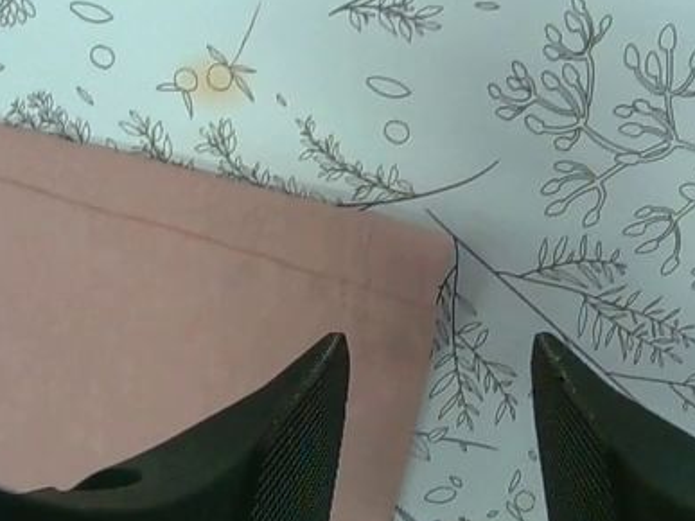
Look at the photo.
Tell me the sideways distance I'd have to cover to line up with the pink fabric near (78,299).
10.0cm left

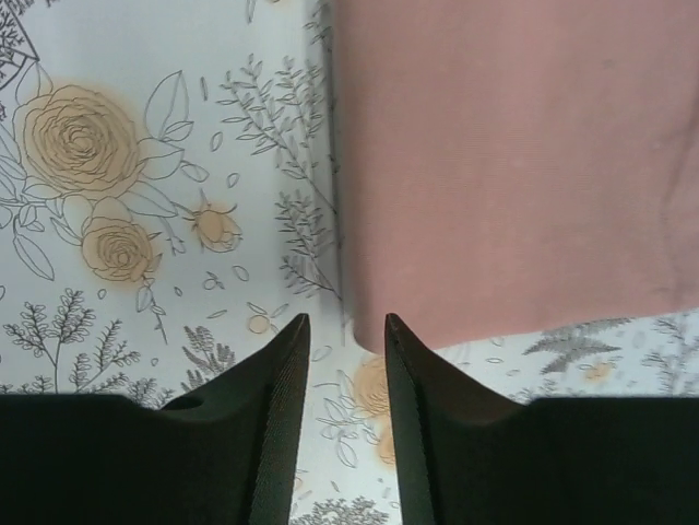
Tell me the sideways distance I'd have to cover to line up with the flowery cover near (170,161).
6.7cm left

